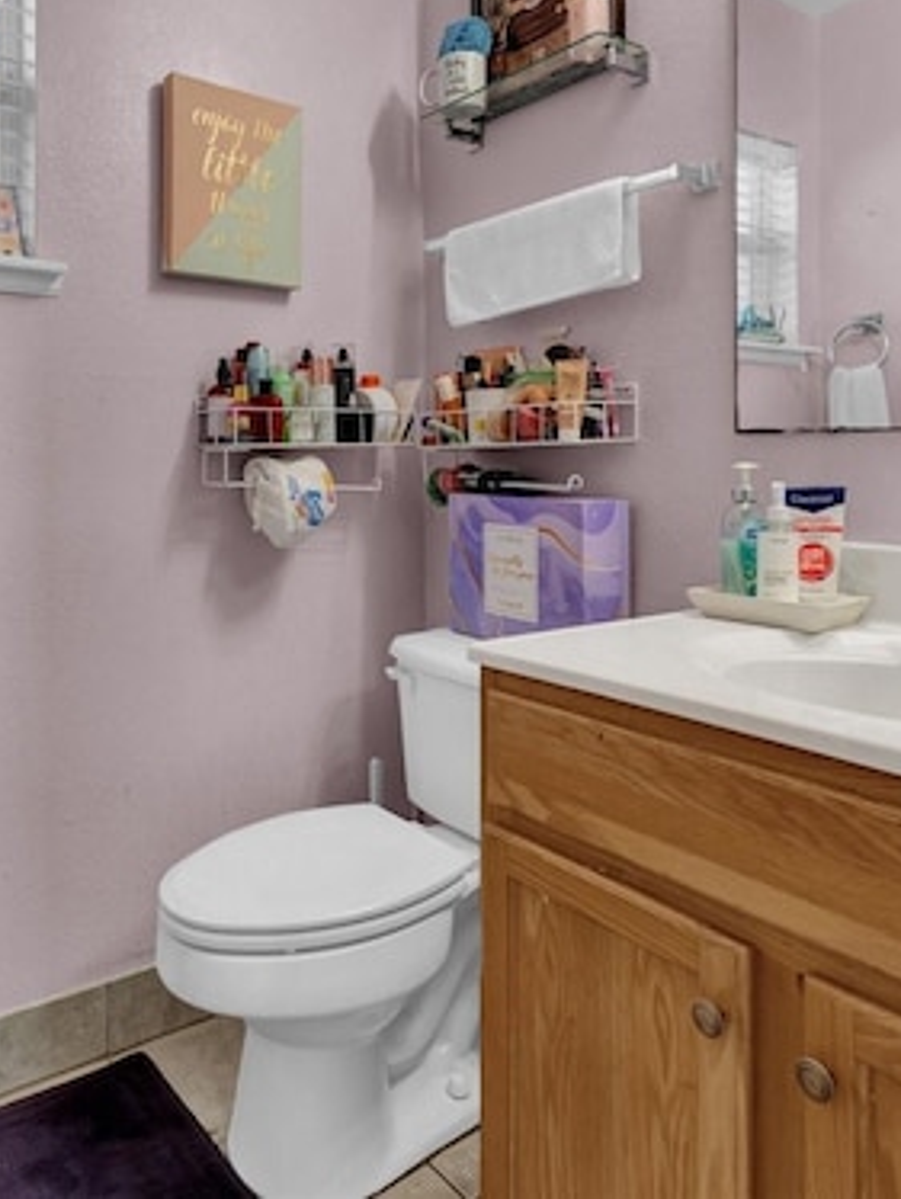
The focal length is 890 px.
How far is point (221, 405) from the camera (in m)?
1.720
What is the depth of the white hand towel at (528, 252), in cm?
164.0
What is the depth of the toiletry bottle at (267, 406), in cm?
171.5
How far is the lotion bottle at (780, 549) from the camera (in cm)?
122.3
